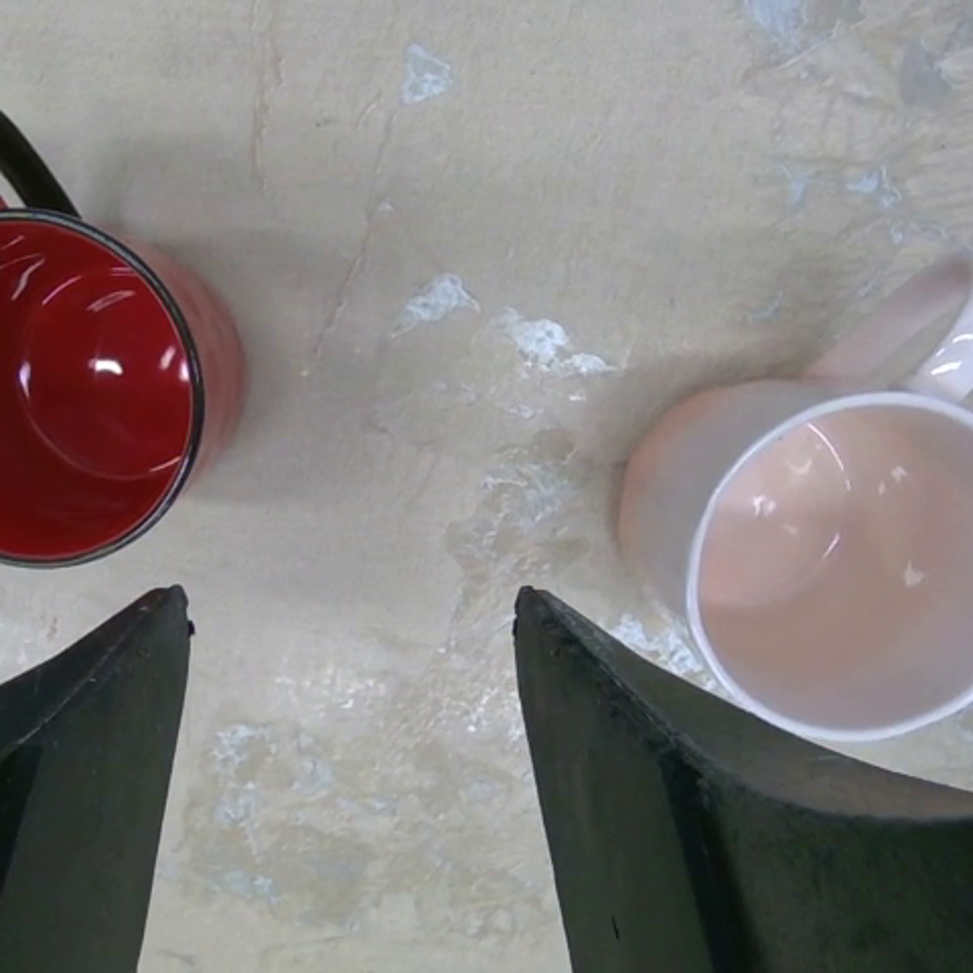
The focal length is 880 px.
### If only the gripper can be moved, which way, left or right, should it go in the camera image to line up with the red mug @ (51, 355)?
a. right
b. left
b. left

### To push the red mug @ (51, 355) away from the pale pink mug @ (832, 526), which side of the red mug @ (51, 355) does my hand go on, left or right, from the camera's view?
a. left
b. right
b. right

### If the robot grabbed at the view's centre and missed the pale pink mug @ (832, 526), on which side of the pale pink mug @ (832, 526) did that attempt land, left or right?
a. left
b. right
a. left

